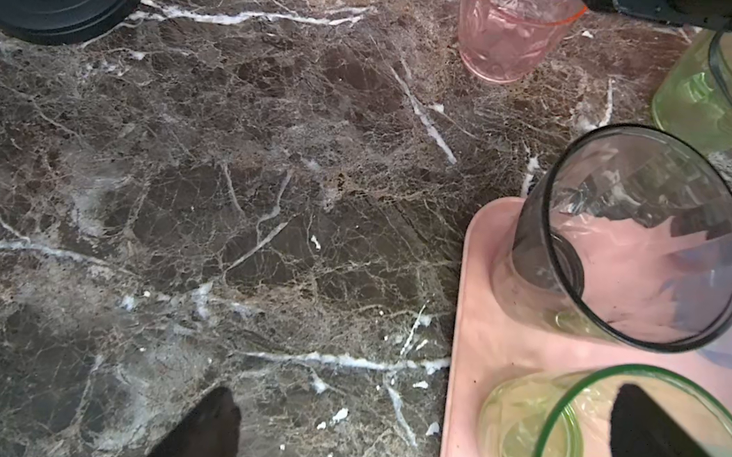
Q: Estimate the distance from the camera to the surface at (31, 385).
A: About 30.8 cm.
Q: So how far away from us is the surface at (387, 261) in this picture?
A: About 31.6 cm.
Q: What's the range from the camera to the surface at (332, 310)?
A: About 31.1 cm.
